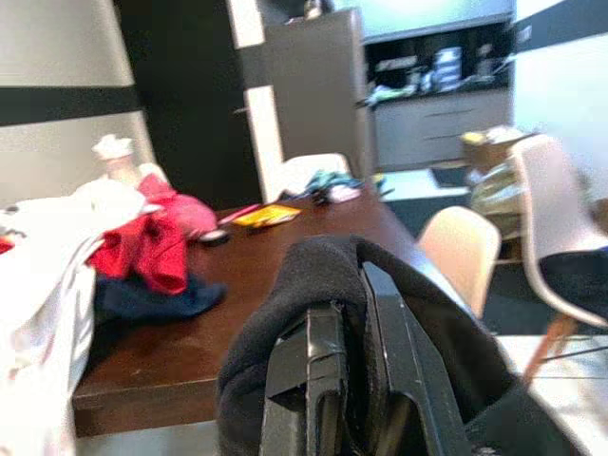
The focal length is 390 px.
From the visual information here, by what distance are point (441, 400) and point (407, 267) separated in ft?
0.195

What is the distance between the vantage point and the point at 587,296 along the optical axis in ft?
2.761

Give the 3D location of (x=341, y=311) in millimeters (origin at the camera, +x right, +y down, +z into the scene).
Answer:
(9, 20, 84)

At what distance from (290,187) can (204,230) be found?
23.26 inches

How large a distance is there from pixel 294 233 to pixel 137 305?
1.237ft

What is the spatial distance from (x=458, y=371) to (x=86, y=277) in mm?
409

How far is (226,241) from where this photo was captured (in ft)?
2.549

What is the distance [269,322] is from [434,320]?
0.056 m

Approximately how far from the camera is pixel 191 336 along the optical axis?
0.449 metres

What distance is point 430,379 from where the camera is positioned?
0.224 ft

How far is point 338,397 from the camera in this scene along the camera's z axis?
0.065 metres

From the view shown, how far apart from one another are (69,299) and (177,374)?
133mm

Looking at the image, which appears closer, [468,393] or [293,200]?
[468,393]

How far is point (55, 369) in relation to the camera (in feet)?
1.206

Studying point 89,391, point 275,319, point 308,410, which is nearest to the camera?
point 308,410

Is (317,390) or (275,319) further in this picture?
(275,319)

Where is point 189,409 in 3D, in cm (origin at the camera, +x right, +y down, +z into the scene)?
(-10.9, 18.2, 36.6)

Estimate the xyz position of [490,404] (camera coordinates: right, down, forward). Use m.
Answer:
(0.056, 0.055, 0.114)

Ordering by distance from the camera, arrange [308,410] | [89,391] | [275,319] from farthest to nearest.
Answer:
[89,391] → [275,319] → [308,410]

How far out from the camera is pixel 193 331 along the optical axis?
46.1cm

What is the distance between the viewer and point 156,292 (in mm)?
458

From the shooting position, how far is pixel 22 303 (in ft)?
1.199

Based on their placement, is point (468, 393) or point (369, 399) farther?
point (468, 393)
